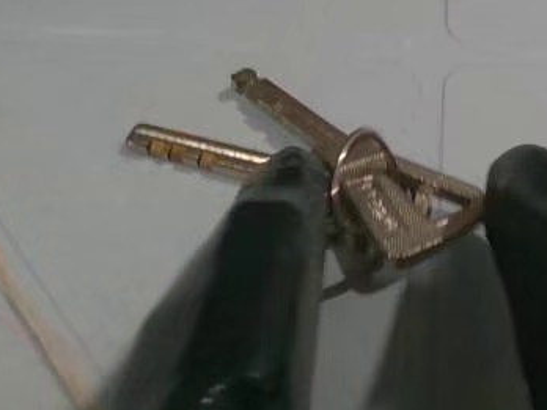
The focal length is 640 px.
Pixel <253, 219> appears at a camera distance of 8.4 centimetres.
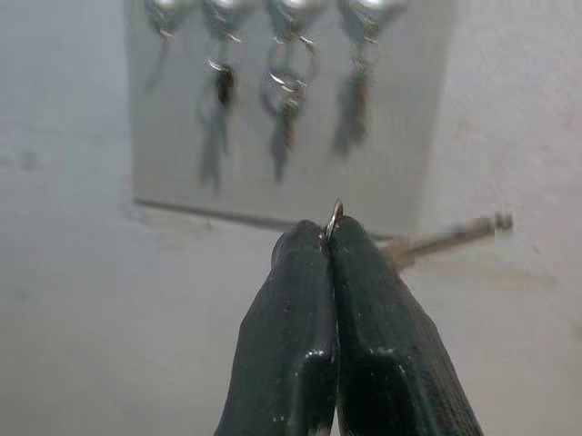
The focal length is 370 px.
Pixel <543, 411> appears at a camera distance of 33.8 centimetres.
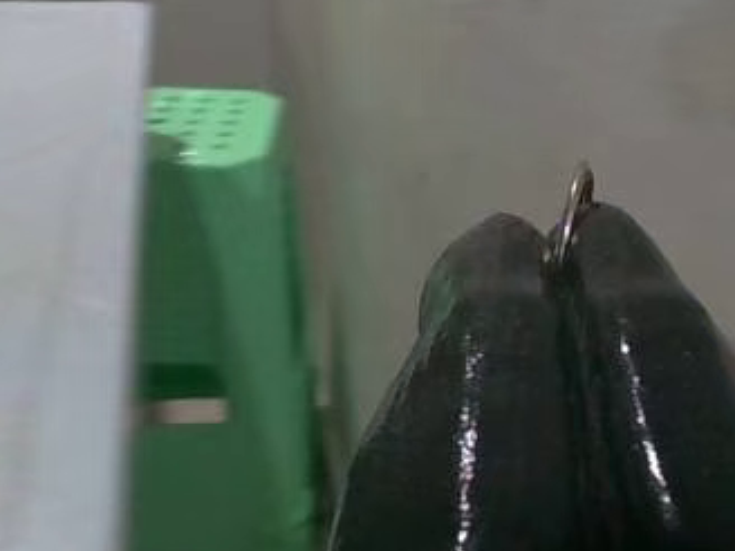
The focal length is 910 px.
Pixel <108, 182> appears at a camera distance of 49.2 centimetres.
